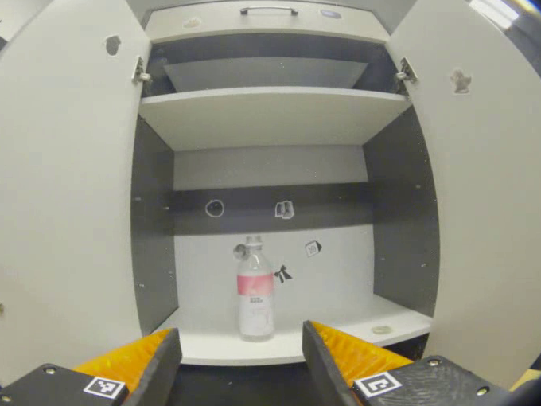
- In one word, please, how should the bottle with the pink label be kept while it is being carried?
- Upright
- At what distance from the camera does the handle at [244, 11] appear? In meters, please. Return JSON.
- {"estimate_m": 0.37}
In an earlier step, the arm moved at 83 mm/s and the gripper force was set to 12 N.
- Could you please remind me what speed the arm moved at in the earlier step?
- The arm moved at 83 mm/s.
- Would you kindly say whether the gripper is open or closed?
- The gripper is open.
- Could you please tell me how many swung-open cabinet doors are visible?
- Two doors
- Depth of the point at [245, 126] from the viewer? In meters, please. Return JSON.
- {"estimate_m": 0.48}
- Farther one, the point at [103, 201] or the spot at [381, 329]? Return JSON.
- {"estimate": "spot at [381, 329]"}
